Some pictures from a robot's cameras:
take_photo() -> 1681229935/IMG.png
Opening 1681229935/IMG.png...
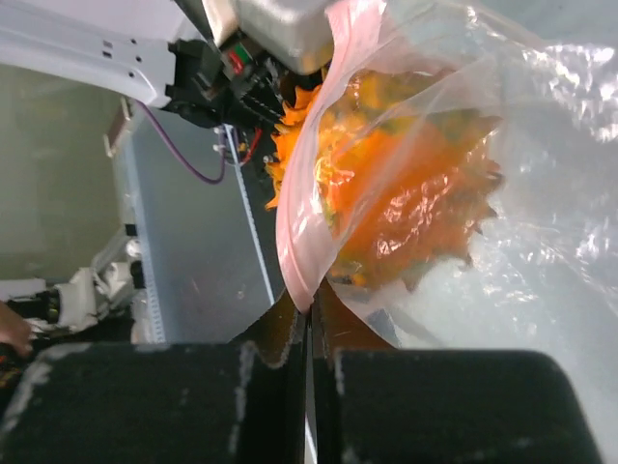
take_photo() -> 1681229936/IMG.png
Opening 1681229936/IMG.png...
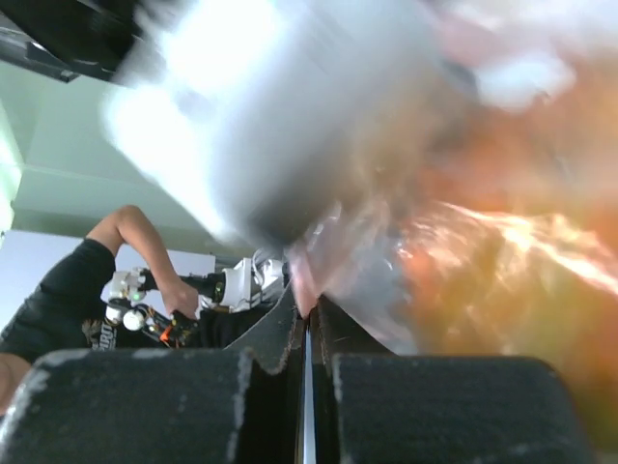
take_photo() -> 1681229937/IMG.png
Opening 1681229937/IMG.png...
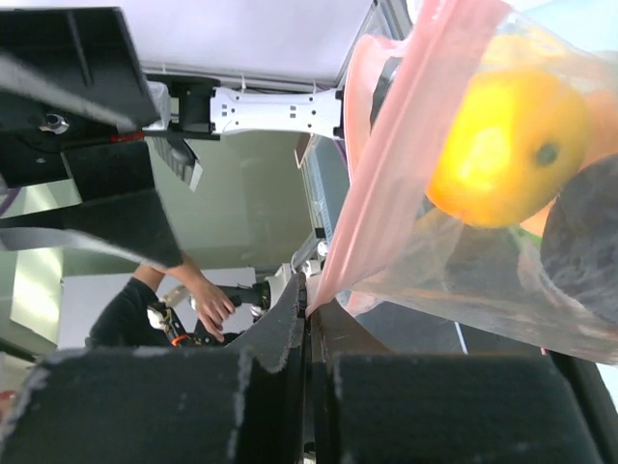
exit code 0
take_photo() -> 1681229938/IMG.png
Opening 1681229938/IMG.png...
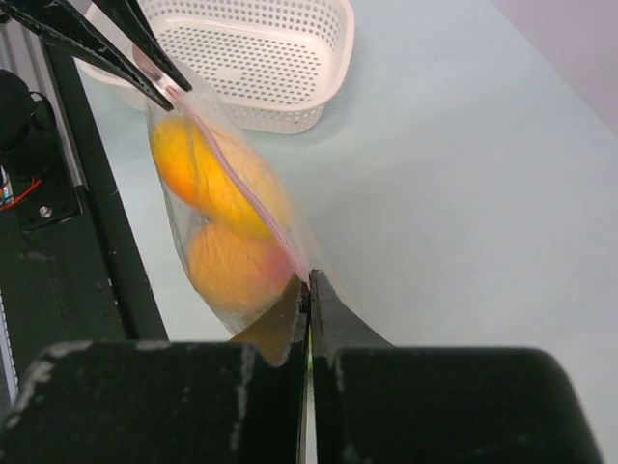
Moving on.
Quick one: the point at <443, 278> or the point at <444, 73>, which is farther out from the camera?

The point at <444, 73>.

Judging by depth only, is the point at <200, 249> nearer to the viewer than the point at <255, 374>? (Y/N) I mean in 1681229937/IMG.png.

N.

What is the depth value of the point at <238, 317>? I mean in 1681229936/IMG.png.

41.1 inches.

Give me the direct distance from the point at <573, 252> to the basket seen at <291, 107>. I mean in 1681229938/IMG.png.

16.4 inches.

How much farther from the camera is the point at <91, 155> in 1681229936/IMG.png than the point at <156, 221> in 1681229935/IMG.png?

33.8 inches.

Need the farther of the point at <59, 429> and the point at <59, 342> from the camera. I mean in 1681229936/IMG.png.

The point at <59, 342>.

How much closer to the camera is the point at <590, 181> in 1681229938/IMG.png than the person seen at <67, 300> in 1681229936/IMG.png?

13.8 inches.

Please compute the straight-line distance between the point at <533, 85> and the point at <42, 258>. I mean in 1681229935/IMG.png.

84.9 inches.

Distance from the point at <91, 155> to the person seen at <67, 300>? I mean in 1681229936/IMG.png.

37.8 inches.

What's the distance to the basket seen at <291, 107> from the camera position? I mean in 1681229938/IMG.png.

18.4 inches.

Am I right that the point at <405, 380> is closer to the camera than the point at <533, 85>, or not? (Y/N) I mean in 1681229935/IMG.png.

Y.

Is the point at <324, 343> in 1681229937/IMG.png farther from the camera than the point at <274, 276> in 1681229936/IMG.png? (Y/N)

N.

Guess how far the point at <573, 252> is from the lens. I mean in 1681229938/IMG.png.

19.3 inches.

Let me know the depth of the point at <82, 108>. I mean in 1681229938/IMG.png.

21.8 inches.

